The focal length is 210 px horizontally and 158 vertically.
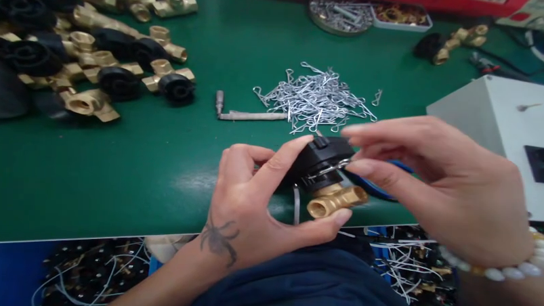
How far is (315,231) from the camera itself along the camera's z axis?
0.441ft

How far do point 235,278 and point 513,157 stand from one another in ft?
1.02

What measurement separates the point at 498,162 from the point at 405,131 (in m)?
0.04

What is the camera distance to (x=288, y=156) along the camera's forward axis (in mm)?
150

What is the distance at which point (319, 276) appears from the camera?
0.23 m

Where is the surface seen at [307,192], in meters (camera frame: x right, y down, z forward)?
(0.028, 0.042, 0.165)

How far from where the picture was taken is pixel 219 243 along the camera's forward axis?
143 millimetres

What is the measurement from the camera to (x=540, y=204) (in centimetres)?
17.8

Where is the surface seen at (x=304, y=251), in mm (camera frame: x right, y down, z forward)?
(42, 171, 262)

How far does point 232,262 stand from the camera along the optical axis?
14.2cm

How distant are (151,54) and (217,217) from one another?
0.752 ft

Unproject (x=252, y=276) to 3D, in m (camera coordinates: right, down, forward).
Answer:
(-0.021, 0.173, 0.209)

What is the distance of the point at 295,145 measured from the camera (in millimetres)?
154

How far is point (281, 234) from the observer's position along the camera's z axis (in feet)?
0.46

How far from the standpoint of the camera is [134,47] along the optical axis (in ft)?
0.76
